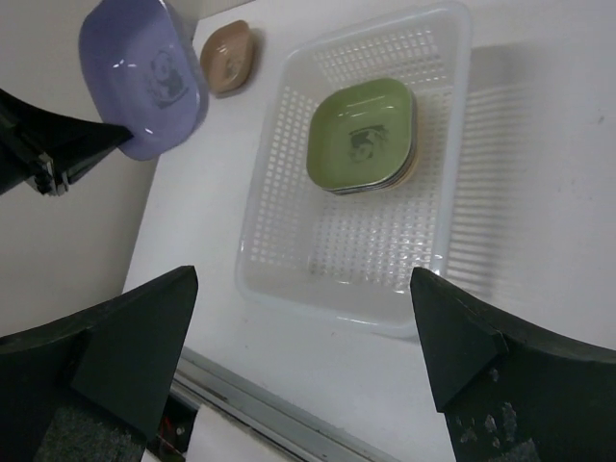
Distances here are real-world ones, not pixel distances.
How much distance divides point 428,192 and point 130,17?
1.172 feet

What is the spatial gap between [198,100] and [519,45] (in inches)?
14.80

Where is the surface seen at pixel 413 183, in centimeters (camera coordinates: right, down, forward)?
(12.2, -5.7, 47.7)

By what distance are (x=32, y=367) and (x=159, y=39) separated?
0.331 m

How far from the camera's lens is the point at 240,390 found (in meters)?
0.579

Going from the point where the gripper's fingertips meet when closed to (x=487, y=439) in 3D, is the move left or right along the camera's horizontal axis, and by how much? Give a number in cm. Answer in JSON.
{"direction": "right", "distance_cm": 4.4}

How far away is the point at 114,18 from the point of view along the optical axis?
0.328m

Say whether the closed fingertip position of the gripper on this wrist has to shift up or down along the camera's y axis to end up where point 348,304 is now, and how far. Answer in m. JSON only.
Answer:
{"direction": "down", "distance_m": 0.067}

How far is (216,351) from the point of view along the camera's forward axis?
2.045 ft

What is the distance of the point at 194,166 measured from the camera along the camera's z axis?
30.30 inches

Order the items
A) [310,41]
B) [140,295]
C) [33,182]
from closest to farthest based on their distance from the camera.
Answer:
1. [140,295]
2. [33,182]
3. [310,41]

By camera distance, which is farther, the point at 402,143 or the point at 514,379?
the point at 402,143

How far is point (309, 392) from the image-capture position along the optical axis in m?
0.505

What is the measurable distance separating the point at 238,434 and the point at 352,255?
0.316m

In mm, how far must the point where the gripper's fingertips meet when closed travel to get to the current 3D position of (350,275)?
357

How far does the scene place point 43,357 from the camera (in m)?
0.067

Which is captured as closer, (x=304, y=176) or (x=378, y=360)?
(x=378, y=360)

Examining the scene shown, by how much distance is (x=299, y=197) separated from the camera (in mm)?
541

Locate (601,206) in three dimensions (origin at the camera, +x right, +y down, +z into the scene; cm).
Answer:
(27.5, -2.1, 36.0)

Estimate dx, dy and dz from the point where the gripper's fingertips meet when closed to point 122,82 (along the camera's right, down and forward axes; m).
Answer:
(-0.178, -0.158, 0.206)

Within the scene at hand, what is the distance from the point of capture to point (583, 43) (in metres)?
0.401

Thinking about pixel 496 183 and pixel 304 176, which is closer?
pixel 496 183

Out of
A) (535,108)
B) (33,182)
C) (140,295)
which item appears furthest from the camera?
(535,108)

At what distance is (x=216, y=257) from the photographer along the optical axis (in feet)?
2.199

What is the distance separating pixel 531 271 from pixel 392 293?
15.3cm

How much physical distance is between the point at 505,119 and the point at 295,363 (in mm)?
411

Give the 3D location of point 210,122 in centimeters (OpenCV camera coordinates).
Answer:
(-21.8, -21.6, 77.2)
